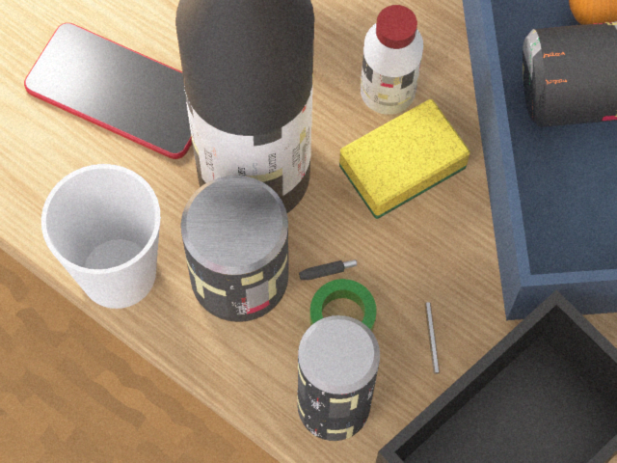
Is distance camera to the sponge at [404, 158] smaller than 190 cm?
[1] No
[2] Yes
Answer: [2]
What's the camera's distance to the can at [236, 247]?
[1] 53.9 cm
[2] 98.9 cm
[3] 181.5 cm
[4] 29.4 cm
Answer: [2]
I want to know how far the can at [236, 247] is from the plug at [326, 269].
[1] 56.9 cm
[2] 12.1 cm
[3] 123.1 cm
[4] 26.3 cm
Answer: [2]
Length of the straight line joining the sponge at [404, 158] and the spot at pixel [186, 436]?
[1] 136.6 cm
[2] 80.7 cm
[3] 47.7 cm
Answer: [2]
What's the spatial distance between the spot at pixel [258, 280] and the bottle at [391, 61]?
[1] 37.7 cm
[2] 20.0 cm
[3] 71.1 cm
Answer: [2]
